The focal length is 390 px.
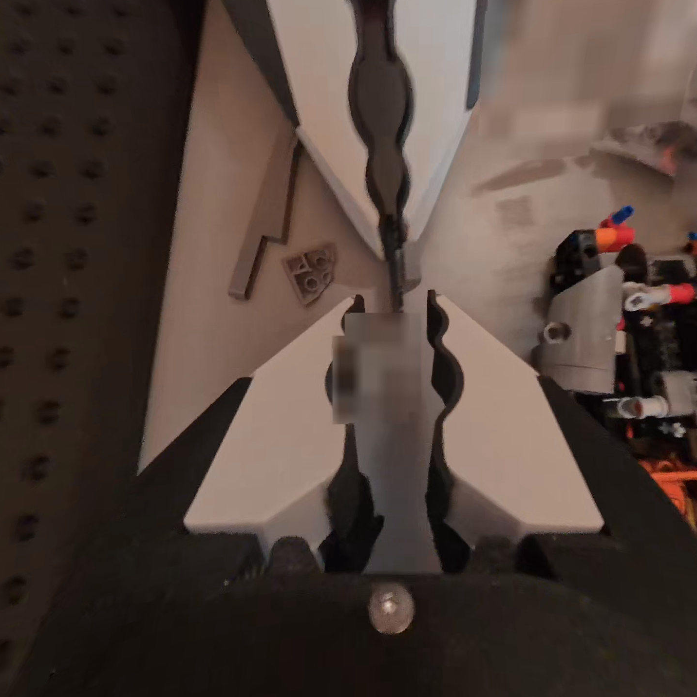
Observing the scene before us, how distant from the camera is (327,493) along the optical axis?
0.070 meters

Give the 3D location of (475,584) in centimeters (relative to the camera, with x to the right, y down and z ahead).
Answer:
(1.7, 3.1, 5.1)

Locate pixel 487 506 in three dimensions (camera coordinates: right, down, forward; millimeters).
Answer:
(24, 26, 65)

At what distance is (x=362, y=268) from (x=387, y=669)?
165mm

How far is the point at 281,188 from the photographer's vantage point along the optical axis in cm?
19.6

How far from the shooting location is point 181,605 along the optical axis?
0.057 metres

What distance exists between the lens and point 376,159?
0.198 metres

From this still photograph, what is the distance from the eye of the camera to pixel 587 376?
126mm

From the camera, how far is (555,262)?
0.585 feet

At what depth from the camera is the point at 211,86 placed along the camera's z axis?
21.7 centimetres

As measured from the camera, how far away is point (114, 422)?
0.596ft

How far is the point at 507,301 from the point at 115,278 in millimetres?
178

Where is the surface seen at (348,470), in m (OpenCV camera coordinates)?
(0.001, 0.022, 0.073)

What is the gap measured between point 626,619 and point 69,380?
199 mm

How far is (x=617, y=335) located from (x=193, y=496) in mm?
141

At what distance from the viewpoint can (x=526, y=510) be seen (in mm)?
63
